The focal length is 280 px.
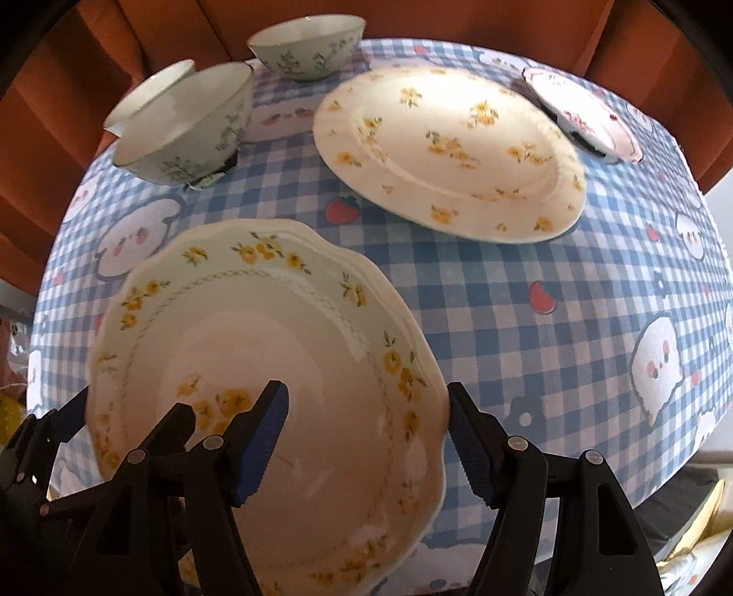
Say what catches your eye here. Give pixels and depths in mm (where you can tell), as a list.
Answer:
- round flowered plate [449, 151]: 182 mm
- pink-patterned plate [582, 115]

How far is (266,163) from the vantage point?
0.19m

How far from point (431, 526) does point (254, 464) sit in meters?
0.11

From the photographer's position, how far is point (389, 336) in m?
0.12

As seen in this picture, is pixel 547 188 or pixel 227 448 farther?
pixel 547 188

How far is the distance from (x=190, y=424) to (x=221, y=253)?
3.67 inches

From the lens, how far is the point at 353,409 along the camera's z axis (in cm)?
12.6

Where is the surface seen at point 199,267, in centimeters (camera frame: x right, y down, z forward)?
(-9.6, -2.7, 14.3)

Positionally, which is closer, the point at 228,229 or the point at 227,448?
the point at 227,448

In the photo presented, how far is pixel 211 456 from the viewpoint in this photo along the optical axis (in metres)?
0.07

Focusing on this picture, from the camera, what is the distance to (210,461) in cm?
6.3

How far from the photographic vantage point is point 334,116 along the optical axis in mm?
161

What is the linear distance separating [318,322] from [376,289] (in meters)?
0.04

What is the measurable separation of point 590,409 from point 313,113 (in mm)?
328

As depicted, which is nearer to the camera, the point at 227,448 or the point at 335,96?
the point at 227,448

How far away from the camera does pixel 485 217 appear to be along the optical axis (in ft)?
0.44

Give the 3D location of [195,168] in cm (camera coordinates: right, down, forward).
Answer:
(-11.6, -10.1, 15.0)

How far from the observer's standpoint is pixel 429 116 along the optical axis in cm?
19.3
